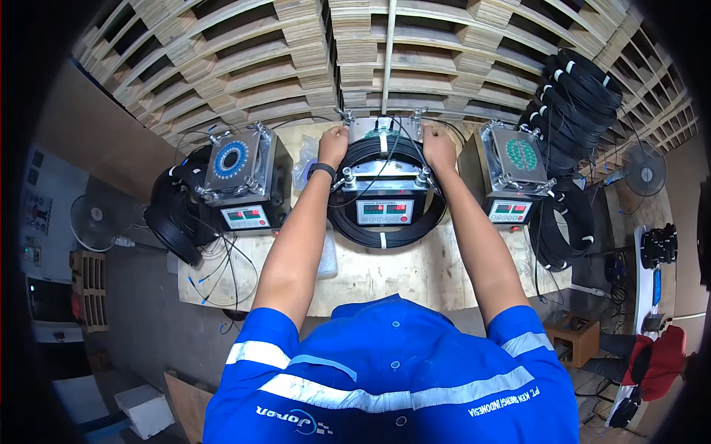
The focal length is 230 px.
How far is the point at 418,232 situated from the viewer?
0.634 metres

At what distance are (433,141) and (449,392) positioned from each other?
0.454 m

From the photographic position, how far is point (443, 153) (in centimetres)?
44.3

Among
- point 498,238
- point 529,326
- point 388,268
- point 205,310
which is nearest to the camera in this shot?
point 529,326

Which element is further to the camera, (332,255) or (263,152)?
(332,255)

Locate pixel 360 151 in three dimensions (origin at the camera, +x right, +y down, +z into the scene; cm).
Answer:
(-1.7, -18.0, 47.7)

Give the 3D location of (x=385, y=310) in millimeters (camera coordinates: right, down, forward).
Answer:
(29, 125, 357)

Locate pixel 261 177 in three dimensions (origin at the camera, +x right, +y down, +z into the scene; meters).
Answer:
(-0.292, -0.155, 0.566)

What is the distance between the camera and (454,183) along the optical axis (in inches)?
15.97

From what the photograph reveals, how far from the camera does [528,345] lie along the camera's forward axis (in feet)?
0.663

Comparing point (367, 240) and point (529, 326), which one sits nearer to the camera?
point (529, 326)

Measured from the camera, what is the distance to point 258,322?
234 mm

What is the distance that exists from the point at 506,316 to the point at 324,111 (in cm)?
103.4

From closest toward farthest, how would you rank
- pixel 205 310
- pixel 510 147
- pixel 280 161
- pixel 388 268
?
pixel 510 147 → pixel 388 268 → pixel 280 161 → pixel 205 310

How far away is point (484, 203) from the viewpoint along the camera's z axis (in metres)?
0.591

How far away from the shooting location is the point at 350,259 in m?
0.753

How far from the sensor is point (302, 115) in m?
0.964

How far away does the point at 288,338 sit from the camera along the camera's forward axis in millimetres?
245

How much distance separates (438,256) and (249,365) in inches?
26.16

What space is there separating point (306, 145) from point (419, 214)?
42.5 cm

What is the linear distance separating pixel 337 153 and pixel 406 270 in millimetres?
450

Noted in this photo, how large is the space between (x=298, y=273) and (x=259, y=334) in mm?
111

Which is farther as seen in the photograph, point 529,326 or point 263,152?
point 263,152
